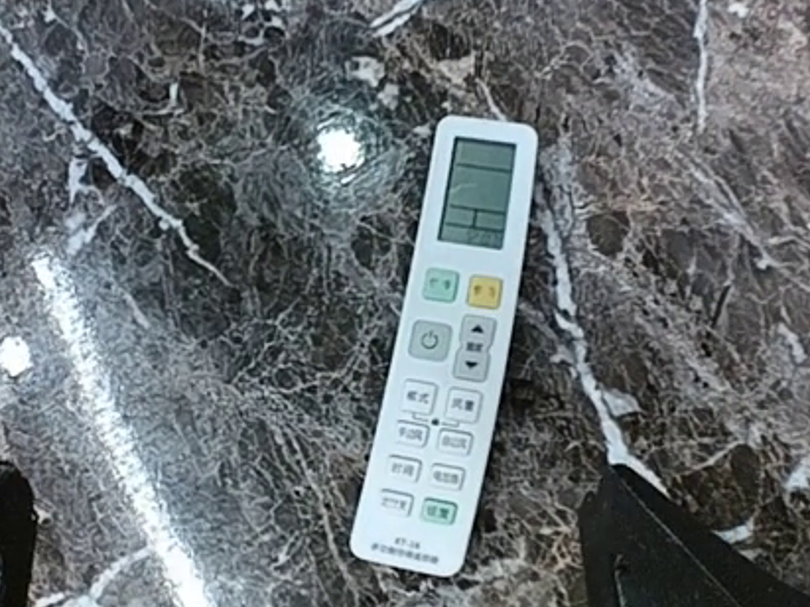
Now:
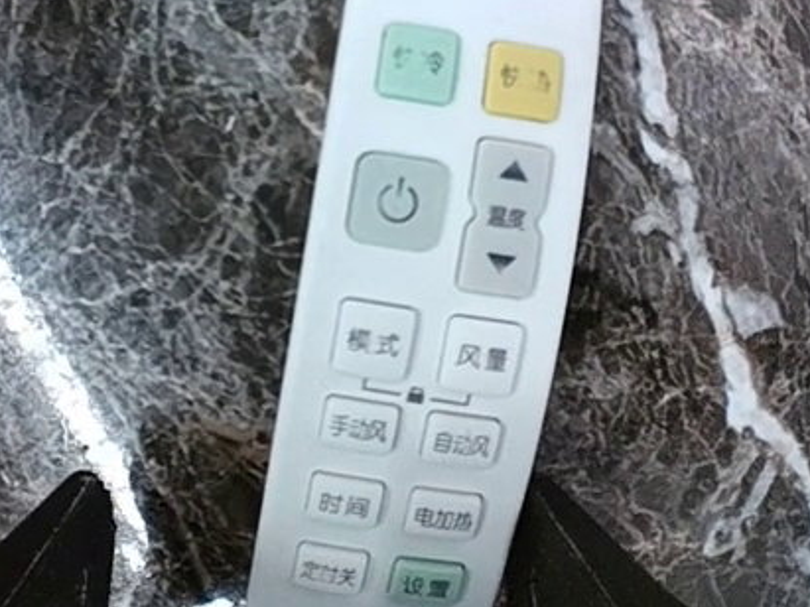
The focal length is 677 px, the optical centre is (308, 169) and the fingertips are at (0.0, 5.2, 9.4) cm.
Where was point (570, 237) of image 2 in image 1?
[504, 356]
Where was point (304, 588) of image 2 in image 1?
[383, 511]
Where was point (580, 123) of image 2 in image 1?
[509, 309]
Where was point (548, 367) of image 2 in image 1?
[493, 412]
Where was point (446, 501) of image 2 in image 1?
[447, 470]
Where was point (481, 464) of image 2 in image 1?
[463, 452]
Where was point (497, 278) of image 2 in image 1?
[469, 372]
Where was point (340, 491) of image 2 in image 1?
[401, 463]
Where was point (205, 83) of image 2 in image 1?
[349, 291]
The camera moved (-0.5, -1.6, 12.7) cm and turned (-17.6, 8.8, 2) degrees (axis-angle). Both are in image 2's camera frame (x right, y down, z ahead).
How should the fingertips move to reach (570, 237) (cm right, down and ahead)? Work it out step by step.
In image 1: (504, 356)
Lens distortion: small
With the camera's turn undone = (504, 356) rotated by (17.6, -8.8, -2) degrees = (392, 136)
Disparity in x = 392 - 570 = -178 px
Pixels from centre = 392 - 308 = 84 px
Depth = (focal length * move right - pixels from centre * move ahead) / disparity = (677 * (-0.5) - 84 * 12.7) / (-178) = (-338.5 - 1066.8) / (-178) = -1405.3 / (-178) = 7.9 cm
Right of the camera = (x - centre x) * depth / focal length = (570 - 308) * 7.9 / 677 = 3.1 cm
Down from the camera = (y - centre y) * depth / focal length = (237 - 169) * 7.9 / 677 = 0.8 cm
Offset = (right, down, depth) - fingertips = (3.1, 0.8, 7.9) - (0.0, 5.2, 9.4) = (3.1, -4.4, -1.5) cm
Between the fingers? no
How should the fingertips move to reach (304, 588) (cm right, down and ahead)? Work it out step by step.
In image 1: (383, 511)
Lens distortion: large, but it mostly cancels out here
With the camera's turn undone = (383, 511) rotated by (17.6, -8.8, -2) degrees = (283, 276)
Disparity in y = 276 - 588 = -312 px
Pixels from centre = 276 - 169 = 107 px
Depth = (focal length * move down - pixels from centre * move ahead) / disparity = (677 * (-1.6) - 107 * 12.7) / (-312) = (-1083.2 - 1358.9) / (-312) = -2442.1 / (-312) = 7.8 cm
Right of the camera ~ -0.1 cm
Down from the camera ~ 5.6 cm
Offset = (right, down, depth) - fingertips = (-0.1, 5.6, 7.8) - (0.0, 5.2, 9.4) = (-0.1, 0.4, -1.6) cm
Between the fingers? yes
